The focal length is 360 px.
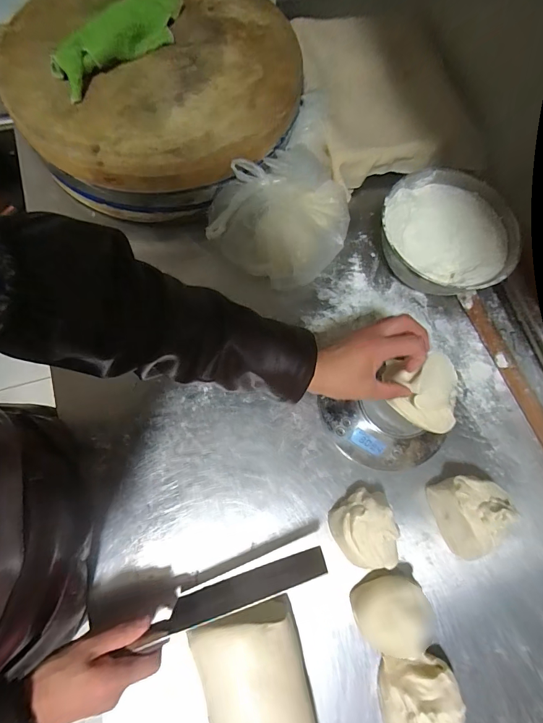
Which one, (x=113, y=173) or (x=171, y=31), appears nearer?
(x=113, y=173)

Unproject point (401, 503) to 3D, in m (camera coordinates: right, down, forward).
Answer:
(0.182, 0.198, 0.508)

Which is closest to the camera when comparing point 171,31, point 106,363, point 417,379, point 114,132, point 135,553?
point 106,363

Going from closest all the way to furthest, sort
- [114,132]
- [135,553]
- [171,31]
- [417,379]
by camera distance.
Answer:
[417,379] → [135,553] → [114,132] → [171,31]

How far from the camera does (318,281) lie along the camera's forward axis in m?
0.580

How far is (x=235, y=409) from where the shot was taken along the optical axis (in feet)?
1.740

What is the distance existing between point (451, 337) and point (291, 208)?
32.4cm

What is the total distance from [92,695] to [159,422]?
0.289m

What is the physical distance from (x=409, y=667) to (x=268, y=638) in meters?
0.179

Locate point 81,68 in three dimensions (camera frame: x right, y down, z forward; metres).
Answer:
(-0.272, -0.420, 0.521)

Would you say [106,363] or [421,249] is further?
[421,249]

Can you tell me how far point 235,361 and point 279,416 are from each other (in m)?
0.193

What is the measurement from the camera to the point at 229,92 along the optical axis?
54.7 cm

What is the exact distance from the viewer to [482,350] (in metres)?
0.573

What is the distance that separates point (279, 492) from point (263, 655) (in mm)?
177

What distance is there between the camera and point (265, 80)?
55.6 centimetres

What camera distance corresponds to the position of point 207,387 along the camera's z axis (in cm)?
53.4

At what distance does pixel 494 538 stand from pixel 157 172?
654 mm

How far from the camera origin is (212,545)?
480 millimetres

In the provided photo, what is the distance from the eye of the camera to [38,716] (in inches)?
12.79

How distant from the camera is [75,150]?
0.504 metres

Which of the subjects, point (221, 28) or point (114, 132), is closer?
point (114, 132)

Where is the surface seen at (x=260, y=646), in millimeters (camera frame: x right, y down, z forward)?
(-12, 313, 400)
